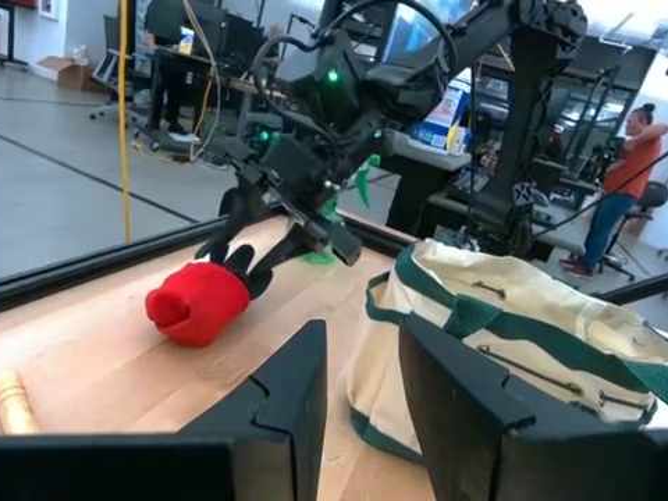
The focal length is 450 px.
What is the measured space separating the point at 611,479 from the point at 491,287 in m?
0.365

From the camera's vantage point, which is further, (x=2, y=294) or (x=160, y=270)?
(x=160, y=270)

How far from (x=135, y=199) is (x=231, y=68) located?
7.124 ft

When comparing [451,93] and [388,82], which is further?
[451,93]

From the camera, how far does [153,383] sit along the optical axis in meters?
0.334

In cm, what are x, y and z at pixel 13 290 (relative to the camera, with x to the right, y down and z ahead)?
(-26.4, 3.3, 35.9)

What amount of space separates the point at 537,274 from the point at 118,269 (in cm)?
40.7

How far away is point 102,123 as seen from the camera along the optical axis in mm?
4878

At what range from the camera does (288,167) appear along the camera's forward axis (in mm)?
416

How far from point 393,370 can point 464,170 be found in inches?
38.79

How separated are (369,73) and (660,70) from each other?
17.367 feet

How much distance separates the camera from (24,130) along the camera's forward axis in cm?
386.5

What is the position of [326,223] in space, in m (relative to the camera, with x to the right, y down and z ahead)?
(-0.008, -0.027, 0.445)

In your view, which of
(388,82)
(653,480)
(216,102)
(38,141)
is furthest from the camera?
(216,102)

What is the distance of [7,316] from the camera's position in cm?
35.2

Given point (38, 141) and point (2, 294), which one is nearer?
point (2, 294)

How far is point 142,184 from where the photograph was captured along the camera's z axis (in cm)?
350.2

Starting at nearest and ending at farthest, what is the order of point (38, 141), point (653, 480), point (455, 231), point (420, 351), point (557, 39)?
point (653, 480) < point (420, 351) < point (557, 39) < point (455, 231) < point (38, 141)

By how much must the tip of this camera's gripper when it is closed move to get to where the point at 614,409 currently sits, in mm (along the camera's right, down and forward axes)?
(152, 70, 146)

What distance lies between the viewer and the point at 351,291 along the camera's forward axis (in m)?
0.595

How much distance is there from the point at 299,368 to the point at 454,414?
0.087 feet

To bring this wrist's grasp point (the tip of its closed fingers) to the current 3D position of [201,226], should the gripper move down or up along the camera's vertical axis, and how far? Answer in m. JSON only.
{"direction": "up", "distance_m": 0.054}

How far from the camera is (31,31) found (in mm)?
5484

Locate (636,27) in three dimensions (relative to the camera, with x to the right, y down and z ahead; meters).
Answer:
(2.917, -2.155, 4.426)

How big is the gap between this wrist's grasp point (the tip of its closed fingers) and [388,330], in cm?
20.6

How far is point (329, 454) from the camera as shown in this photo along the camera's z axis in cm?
32.1

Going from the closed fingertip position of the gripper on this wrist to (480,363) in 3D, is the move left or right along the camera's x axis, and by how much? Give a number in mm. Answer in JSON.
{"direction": "right", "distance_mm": 19}
